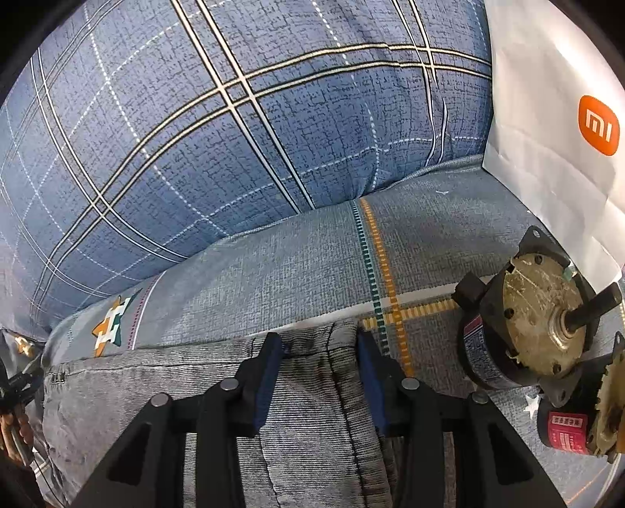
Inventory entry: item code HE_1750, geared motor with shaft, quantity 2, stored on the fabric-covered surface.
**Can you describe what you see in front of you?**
My two black gripper fingers are open over rumpled blue and grey denim-look fabric, some of it with a plaid line pattern. On the right are two dark cylindrical parts that look like motors, one with a shaft sticking out, below a white bag or package with an orange logo. At the left edge, part of a hand and some dark equipment are visible.

**i need the depth for the spot at x=313, y=410
[mm] Just the number.**
99

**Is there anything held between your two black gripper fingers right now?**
No, nothing is held.

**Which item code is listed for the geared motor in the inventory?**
The geared motor is listed under item code HE_1750.

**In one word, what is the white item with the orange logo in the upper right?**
Bag

